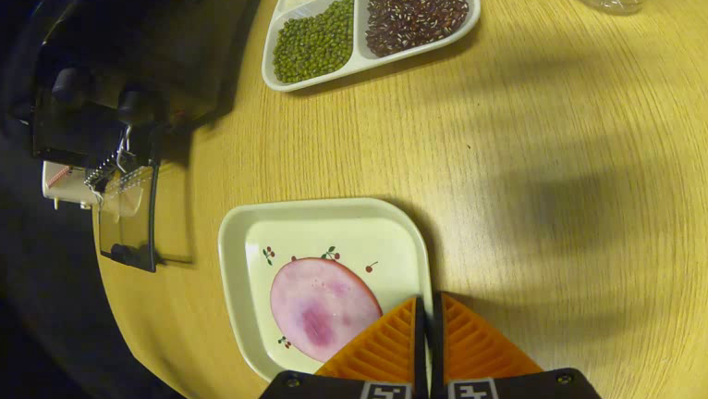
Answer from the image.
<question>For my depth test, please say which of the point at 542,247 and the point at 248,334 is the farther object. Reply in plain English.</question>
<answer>The point at 248,334.</answer>
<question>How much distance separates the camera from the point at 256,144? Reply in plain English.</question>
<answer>Close to 20.7 centimeters.</answer>
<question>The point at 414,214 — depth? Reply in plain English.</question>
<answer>Around 14.6 centimeters.</answer>
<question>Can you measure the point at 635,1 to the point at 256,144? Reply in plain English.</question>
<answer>They're about 27.3 centimeters apart.</answer>
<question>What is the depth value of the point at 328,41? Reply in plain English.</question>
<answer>Estimated at 16.7 centimeters.</answer>
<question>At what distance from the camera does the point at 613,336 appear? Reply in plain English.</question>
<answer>I'd say 9.0 centimeters.</answer>
